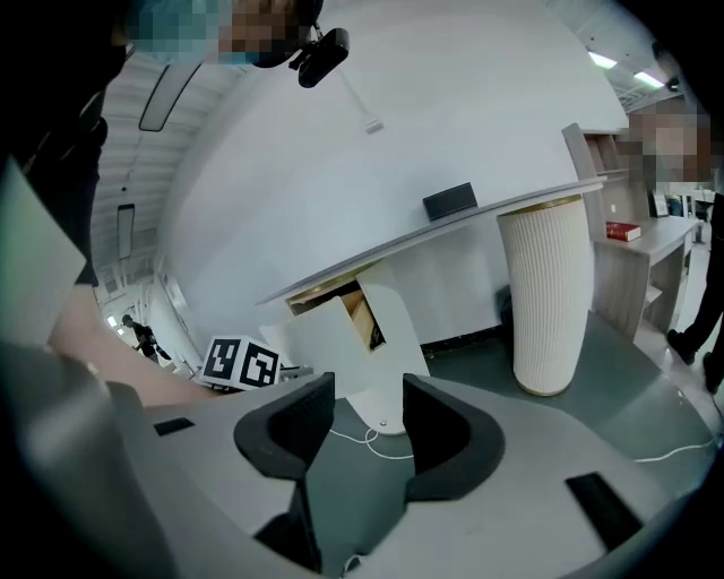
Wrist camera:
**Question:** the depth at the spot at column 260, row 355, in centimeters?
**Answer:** 20.5 cm

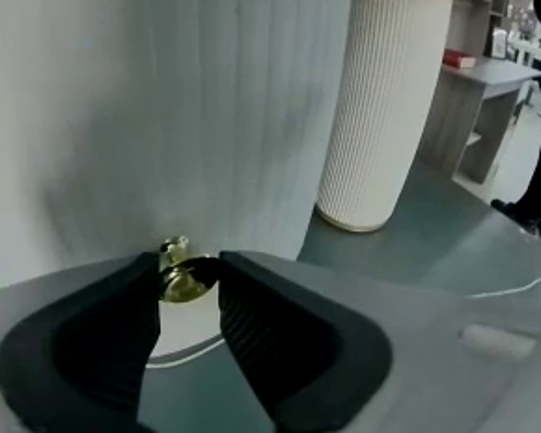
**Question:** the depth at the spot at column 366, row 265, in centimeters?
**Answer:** 90.2 cm

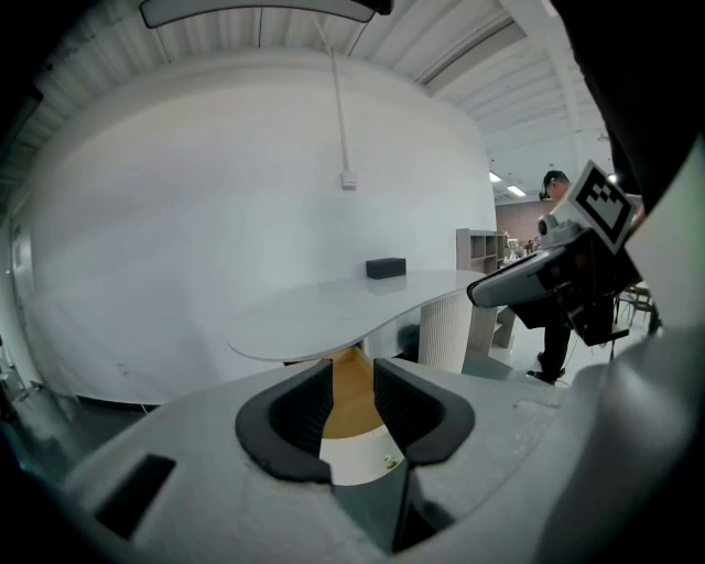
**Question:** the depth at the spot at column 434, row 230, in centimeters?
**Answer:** 123.3 cm

